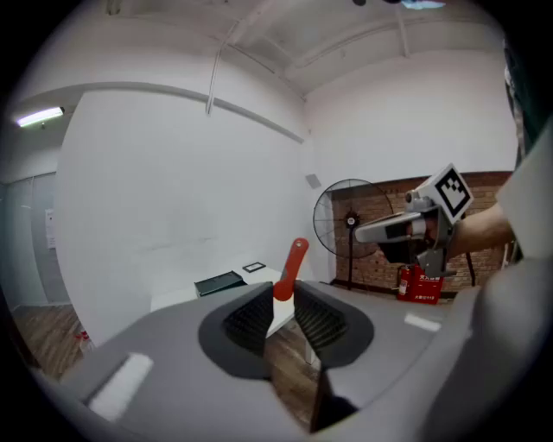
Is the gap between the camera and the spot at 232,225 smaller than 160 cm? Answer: Yes
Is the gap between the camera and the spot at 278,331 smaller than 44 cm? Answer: No
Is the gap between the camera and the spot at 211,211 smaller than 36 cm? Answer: No
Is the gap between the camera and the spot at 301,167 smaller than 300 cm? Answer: Yes
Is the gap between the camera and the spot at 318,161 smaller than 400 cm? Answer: Yes
